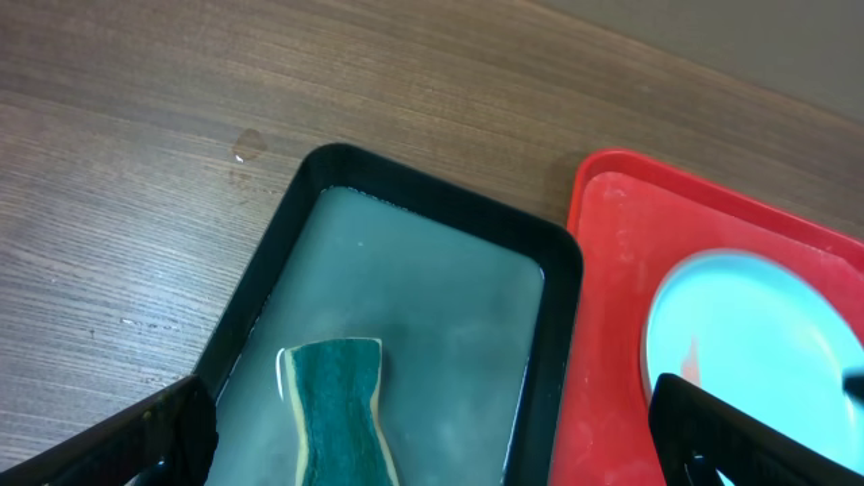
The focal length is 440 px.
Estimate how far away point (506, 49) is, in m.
0.397
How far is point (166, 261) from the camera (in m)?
0.265
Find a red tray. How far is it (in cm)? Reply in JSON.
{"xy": [614, 297], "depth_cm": 31.8}
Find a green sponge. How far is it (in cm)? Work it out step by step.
Position in the image: (338, 413)
Opposite edges: (297, 421), (376, 410)
Size in the image = √((376 - 297)² + (421 - 410)²) = 80 px
Actual size ≈ 4.1 cm
Distance from the camera = focal length × actual size / size in the image = 440 × 4.1 / 80 = 22.5 cm
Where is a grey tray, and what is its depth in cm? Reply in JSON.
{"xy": [432, 282], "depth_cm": 29.4}
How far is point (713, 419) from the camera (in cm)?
7.4
